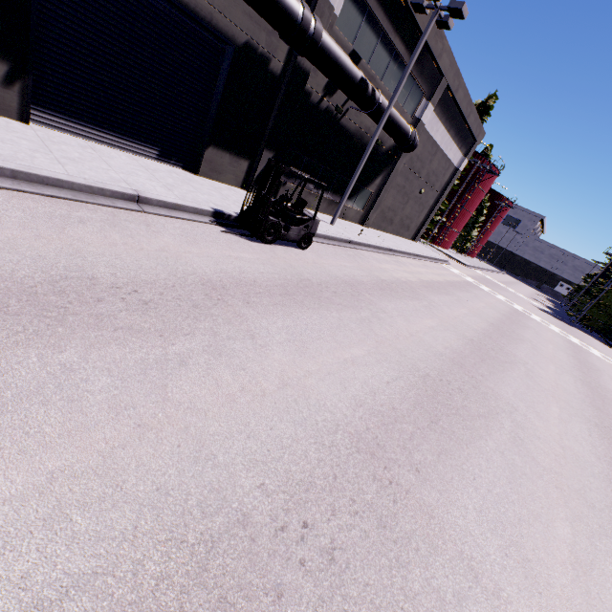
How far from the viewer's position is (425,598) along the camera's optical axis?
2.63 metres

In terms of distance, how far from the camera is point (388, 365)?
6.02m

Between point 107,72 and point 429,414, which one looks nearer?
point 429,414

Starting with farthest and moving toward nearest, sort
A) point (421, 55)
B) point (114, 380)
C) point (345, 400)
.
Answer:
point (421, 55) > point (345, 400) > point (114, 380)

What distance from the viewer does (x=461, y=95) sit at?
21047 millimetres

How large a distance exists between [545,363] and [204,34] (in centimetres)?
1693

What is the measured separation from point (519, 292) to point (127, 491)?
4882cm

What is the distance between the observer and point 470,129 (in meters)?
25.1

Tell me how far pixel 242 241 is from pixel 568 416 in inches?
390

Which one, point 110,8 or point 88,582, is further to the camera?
point 110,8

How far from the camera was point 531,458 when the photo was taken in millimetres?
5398

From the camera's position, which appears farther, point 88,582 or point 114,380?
point 114,380

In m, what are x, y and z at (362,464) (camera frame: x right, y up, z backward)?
(0.67, -1.86, -3.60)

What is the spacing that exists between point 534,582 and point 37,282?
6.60 m

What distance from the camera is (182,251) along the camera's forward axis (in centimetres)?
634

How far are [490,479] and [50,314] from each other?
610 cm

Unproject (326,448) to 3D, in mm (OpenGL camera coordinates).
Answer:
(239, -1654, -3564)

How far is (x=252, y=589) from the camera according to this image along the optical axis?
2172 millimetres

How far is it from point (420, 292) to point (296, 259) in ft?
21.4

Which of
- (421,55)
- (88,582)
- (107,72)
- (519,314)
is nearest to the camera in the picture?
(88,582)

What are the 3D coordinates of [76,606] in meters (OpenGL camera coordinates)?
(-1.32, -1.73, -1.76)

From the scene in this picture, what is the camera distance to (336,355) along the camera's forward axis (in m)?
5.48

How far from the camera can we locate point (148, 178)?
8797 mm
